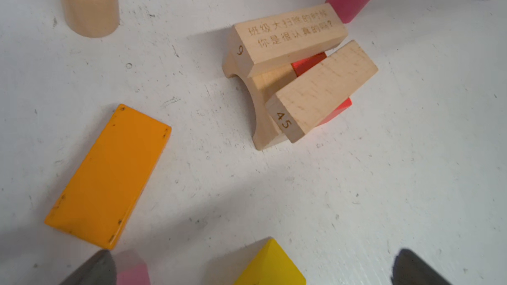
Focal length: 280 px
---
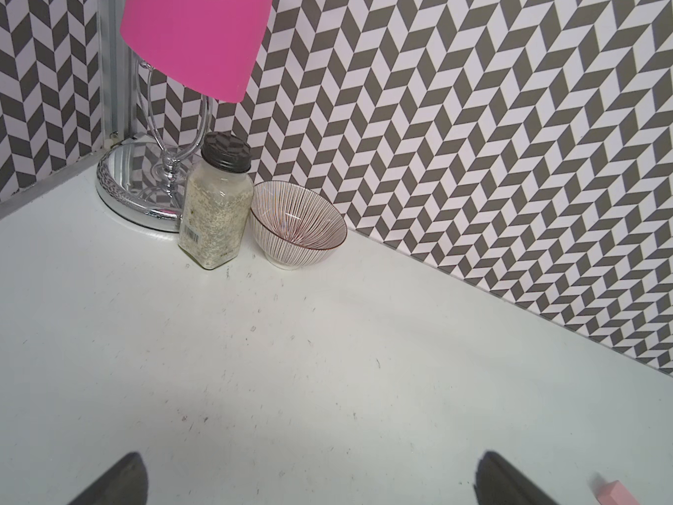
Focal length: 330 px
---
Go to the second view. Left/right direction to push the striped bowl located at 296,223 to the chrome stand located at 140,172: left.
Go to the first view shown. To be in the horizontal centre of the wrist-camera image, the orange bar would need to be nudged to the right.
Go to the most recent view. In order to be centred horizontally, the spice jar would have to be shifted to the right.
